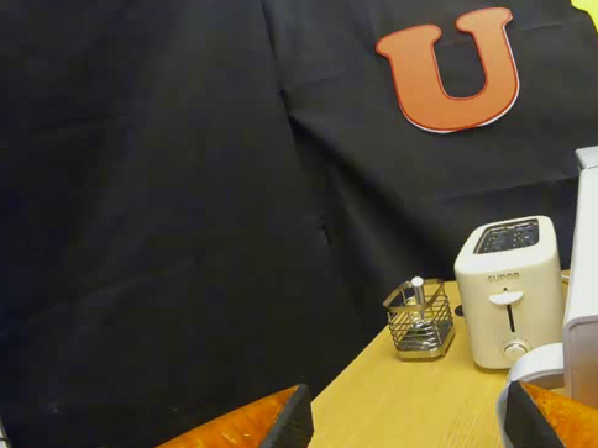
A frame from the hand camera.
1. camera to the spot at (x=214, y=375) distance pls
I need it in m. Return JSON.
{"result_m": 0.767}
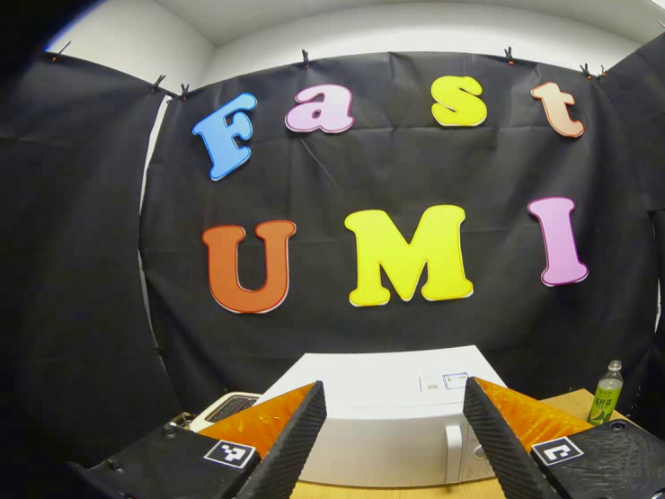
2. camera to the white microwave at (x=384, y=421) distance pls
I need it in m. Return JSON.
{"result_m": 0.313}
